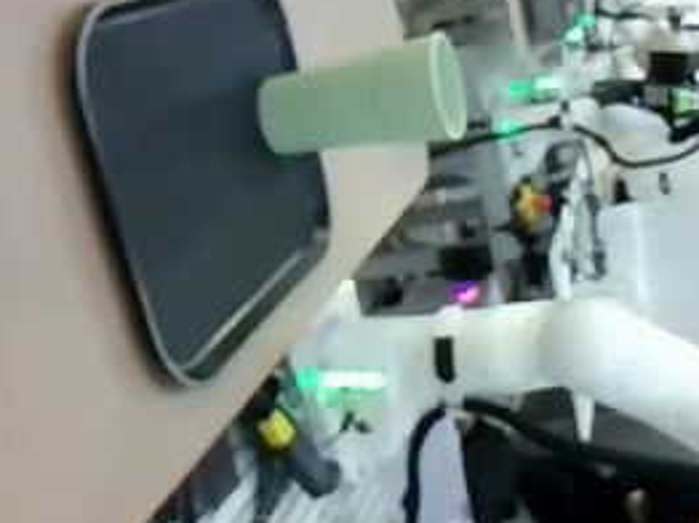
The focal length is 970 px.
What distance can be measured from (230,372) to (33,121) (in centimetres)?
26.1

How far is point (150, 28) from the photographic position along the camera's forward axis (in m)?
0.655

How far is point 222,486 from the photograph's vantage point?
945 millimetres

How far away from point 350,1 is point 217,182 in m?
0.424

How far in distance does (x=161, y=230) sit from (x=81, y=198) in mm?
88

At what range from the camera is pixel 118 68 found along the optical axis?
61.3cm

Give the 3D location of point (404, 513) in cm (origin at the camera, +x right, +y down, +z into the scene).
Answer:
(8.0, 37.8, 142.5)

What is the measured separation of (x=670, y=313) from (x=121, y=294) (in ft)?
7.215

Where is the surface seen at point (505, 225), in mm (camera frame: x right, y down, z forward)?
(415, -94, 2565)

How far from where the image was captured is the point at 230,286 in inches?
28.68

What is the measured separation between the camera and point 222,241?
2.379 feet

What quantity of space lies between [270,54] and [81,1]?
0.282 m

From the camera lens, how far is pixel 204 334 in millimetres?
680

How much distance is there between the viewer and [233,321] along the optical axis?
0.727 metres

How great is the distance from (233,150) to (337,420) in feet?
1.647

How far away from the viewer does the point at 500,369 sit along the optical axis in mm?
1140

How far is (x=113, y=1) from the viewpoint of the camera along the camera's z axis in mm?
588

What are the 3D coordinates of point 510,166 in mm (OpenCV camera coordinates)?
(426, -249, 2537)
